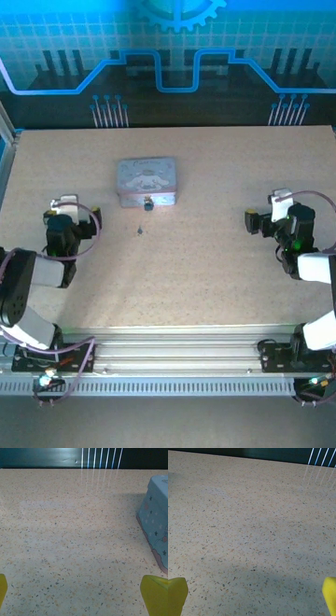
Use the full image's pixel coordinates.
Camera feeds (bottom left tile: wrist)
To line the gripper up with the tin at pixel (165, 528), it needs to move 115 mm right.
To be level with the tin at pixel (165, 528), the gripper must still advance 87 mm.
